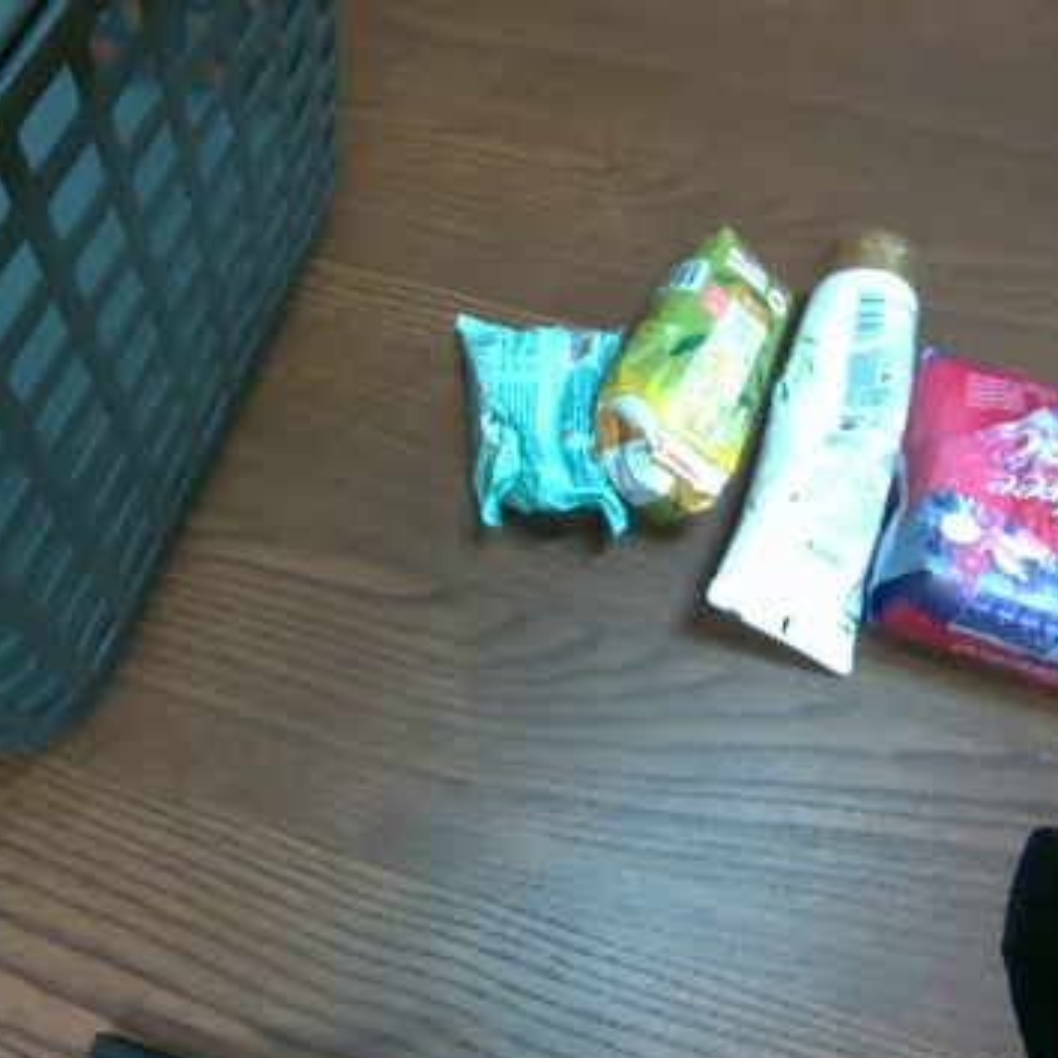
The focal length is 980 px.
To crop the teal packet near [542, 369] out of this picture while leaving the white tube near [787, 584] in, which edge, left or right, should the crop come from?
left
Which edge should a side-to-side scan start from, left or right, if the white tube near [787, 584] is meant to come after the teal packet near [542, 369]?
left
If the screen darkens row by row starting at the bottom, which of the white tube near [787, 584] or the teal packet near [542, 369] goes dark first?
the white tube
